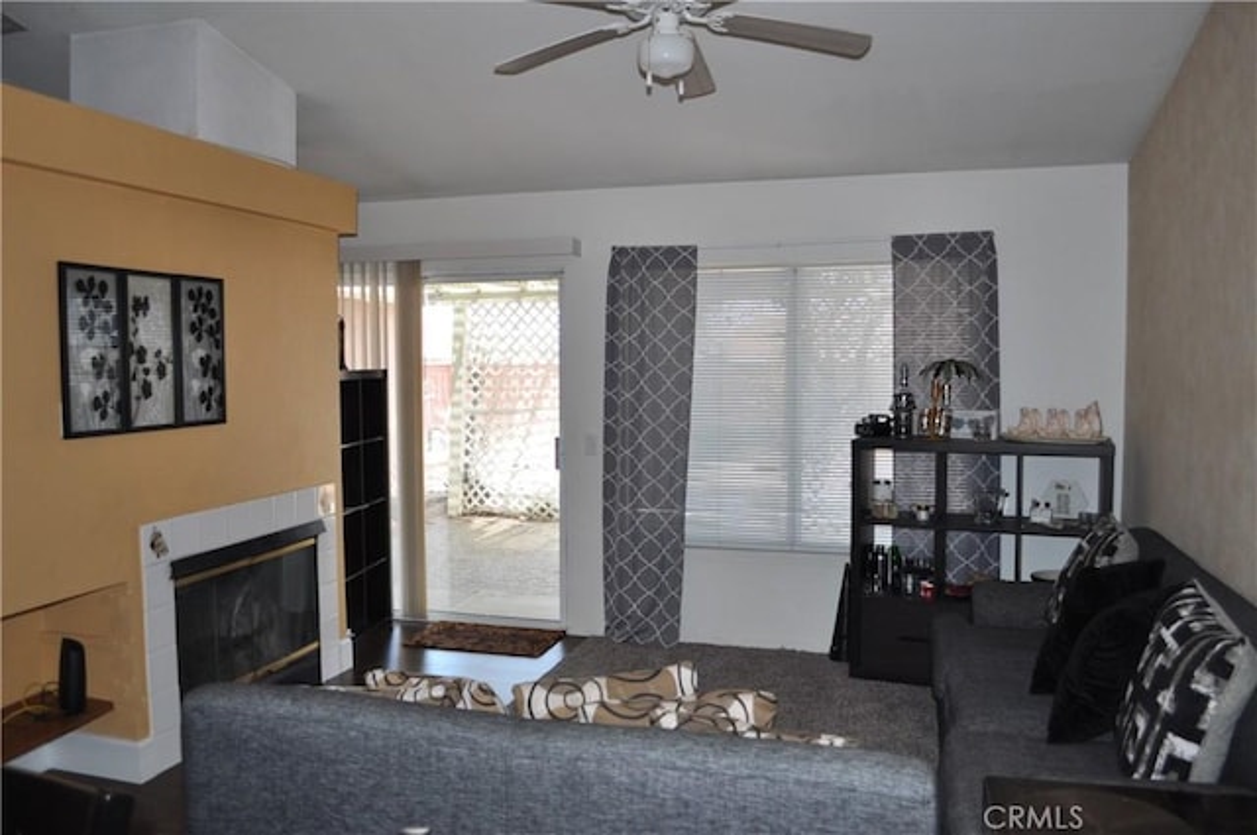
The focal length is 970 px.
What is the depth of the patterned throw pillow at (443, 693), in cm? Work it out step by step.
Endpoints: (363, 681), (501, 698)
True size ≈ 31.4 cm
Size in pixels = √((501 - 363)² + (698 - 681)²) = 139 px
Distance = focal length · true size / size in pixels = 970 · 31.4 / 139 = 219.1 cm
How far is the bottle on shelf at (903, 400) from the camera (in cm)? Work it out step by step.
Endpoints: (903, 362), (903, 436)
True size ≈ 36.6 cm
Size in pixels = 436 - 362 = 74 px
Distance = focal length · true size / size in pixels = 970 · 36.6 / 74 = 479.8 cm
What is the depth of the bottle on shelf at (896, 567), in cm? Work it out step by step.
Endpoints: (896, 545), (896, 594)
True size ≈ 24.3 cm
Size in pixels = 594 - 545 = 49 px
Distance = focal length · true size / size in pixels = 970 · 24.3 / 49 = 481.0 cm
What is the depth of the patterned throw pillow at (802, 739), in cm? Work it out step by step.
Endpoints: (739, 733), (853, 742)
True size ≈ 23.2 cm
Size in pixels = √((853 - 739)² + (742 - 733)²) = 114 px
Distance = focal length · true size / size in pixels = 970 · 23.2 / 114 = 197.4 cm
